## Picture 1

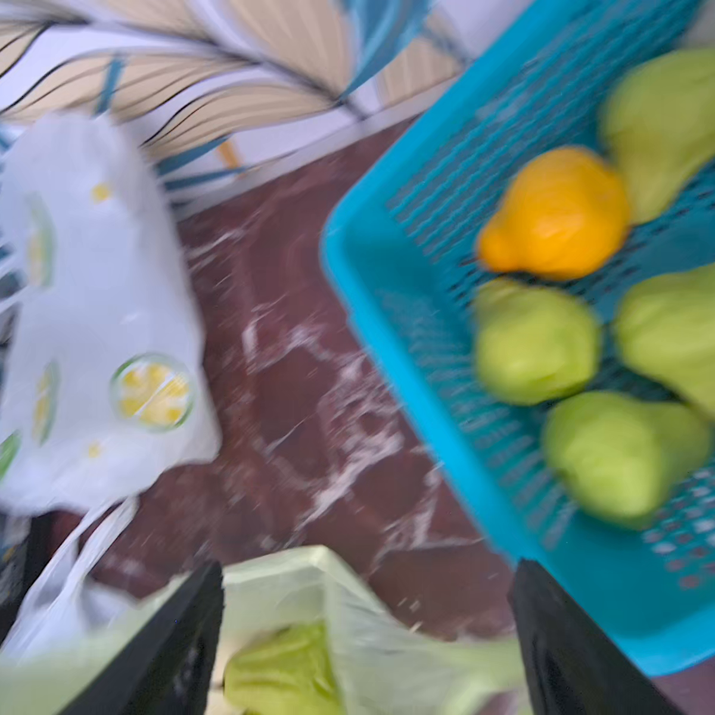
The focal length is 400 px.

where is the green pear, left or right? Right.
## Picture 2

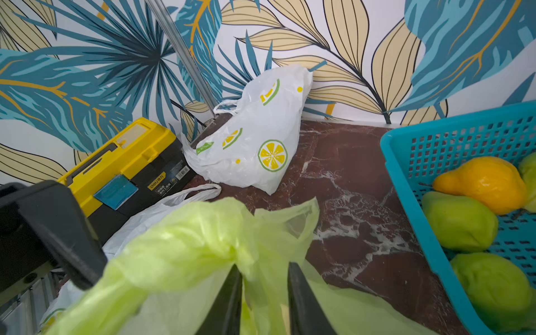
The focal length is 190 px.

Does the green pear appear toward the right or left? Right.
